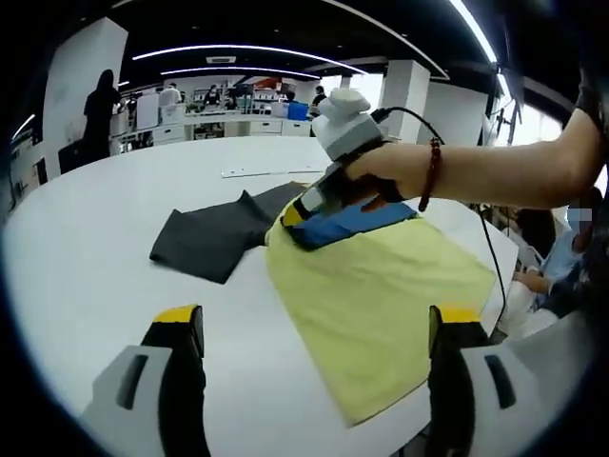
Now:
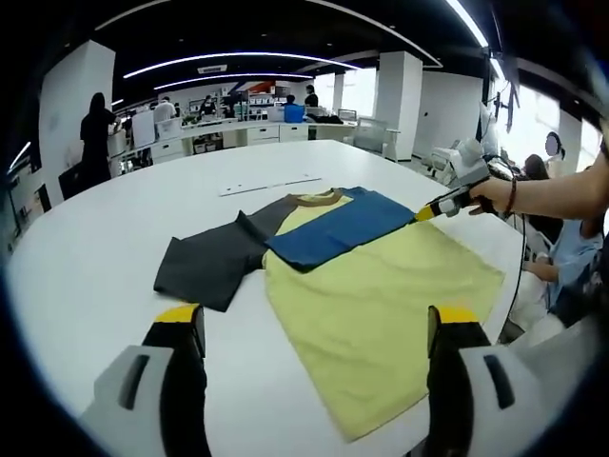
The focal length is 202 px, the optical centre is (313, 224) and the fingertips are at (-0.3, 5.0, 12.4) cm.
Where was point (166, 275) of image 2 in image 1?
[164, 245]
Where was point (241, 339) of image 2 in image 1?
[239, 312]
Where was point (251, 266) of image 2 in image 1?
[253, 242]
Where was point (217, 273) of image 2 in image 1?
[218, 247]
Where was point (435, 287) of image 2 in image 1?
[432, 278]
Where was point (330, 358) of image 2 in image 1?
[331, 337]
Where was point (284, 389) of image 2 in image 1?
[283, 367]
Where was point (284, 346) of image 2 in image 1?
[284, 322]
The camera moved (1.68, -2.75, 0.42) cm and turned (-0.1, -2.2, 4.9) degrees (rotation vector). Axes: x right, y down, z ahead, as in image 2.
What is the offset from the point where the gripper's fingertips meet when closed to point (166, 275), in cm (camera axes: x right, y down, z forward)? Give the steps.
In image 1: (164, 245)
Lens distortion: too large to triangulate
Estimated depth ≈ 22.4 cm
Right of the camera ≈ -20.9 cm
Down from the camera ≈ 7.3 cm
Offset = (right, down, depth) − fingertips = (-20.9, 7.3, 22.4) − (-0.3, 5.0, 12.4) = (-20.6, 2.3, 10.0) cm
Between the fingers? no
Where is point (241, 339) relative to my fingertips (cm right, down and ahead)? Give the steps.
In image 1: (239, 312)
Lens distortion: too large to triangulate
Estimated depth ≈ 17.8 cm
Right of the camera ≈ -7.7 cm
Down from the camera ≈ 12.2 cm
Offset = (right, down, depth) − fingertips = (-7.7, 12.2, 17.8) − (-0.3, 5.0, 12.4) = (-7.4, 7.2, 5.4) cm
Between the fingers? no
